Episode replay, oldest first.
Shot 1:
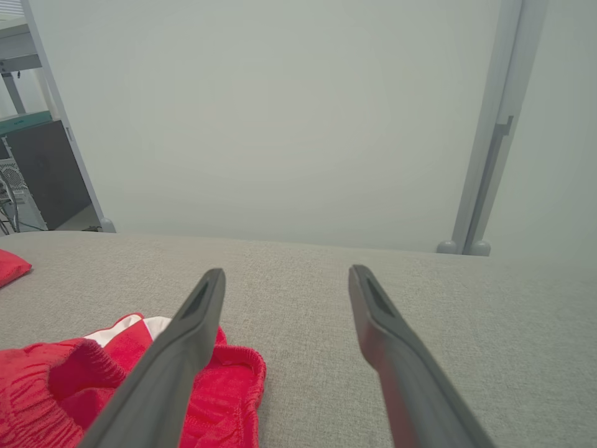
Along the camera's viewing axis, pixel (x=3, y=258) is 37.8 centimeters out.
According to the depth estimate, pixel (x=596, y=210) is 59.8 centimeters from the camera.
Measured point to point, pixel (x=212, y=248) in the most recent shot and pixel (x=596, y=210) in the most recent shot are 72.0 centimeters apart.
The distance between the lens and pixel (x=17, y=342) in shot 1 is 28.6 centimeters.
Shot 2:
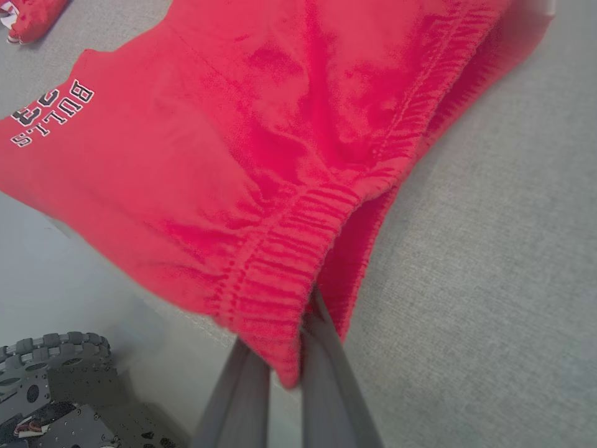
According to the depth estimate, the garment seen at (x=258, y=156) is 14.2 centimeters from the camera.
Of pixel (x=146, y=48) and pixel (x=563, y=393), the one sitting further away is pixel (x=146, y=48).
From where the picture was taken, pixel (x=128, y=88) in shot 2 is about 18.4 centimeters away.
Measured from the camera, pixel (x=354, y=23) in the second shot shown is 14.6 centimeters away.
